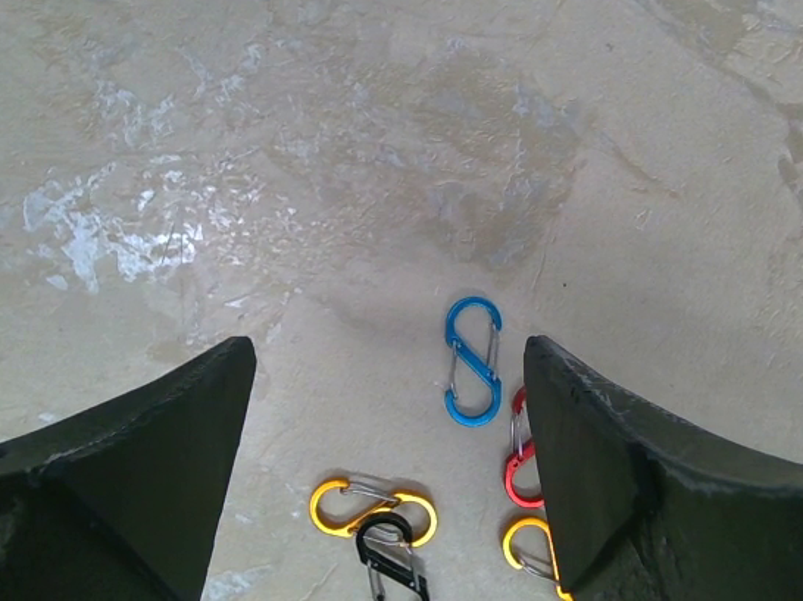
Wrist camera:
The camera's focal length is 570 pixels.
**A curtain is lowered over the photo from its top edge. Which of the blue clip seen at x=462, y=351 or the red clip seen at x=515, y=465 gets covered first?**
The blue clip

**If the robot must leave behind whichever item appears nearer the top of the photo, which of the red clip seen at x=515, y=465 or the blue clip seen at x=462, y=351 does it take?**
The red clip

